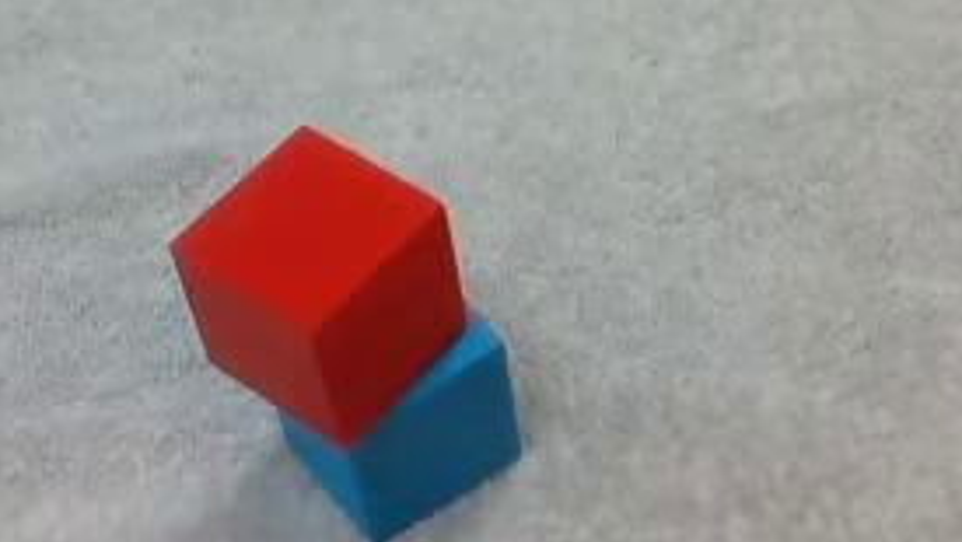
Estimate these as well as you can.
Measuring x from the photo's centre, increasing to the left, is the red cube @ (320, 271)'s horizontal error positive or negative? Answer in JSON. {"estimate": "positive"}
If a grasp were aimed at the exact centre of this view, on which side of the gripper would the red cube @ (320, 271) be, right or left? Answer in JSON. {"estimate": "left"}
